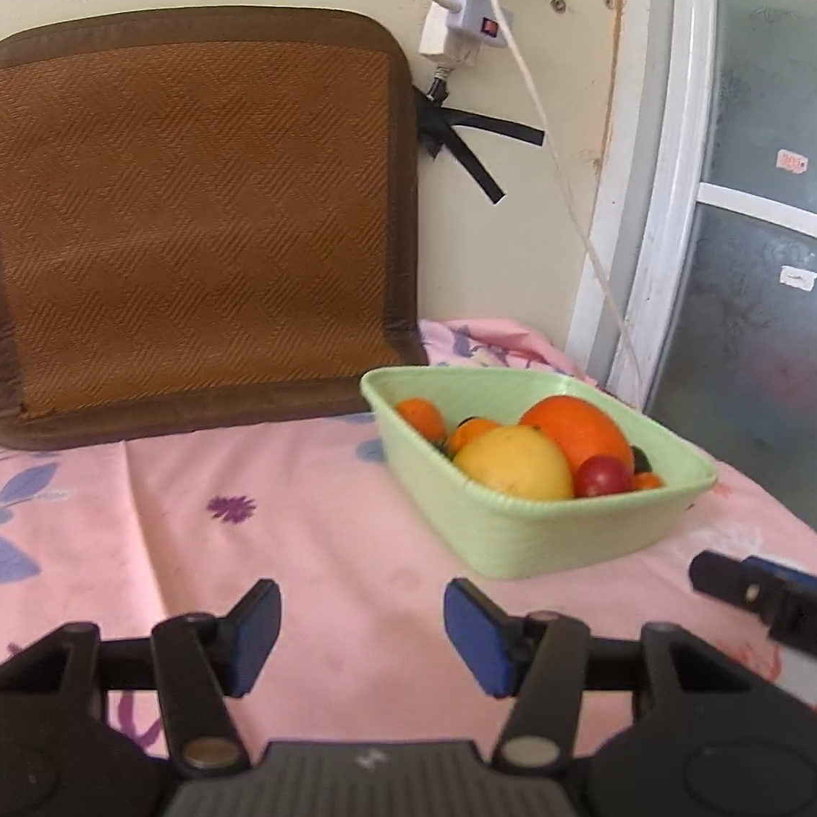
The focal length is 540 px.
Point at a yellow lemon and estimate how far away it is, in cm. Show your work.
Location: (514, 464)
Opposite edges: (464, 445), (572, 478)
Apparent size = √((572 - 464)² + (478 - 445)²) = 113 px
True size ≈ 5.1 cm
Distance from the camera = focal length · true size / apparent size = 540 · 5.1 / 113 = 24.4 cm
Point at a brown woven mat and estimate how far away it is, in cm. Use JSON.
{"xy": [190, 221], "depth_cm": 36.0}
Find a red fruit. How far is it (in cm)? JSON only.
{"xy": [604, 475], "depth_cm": 22.3}
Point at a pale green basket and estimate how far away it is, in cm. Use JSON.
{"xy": [510, 539], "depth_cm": 21.7}
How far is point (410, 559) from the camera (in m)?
0.25
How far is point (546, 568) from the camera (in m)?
0.24
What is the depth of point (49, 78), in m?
0.25
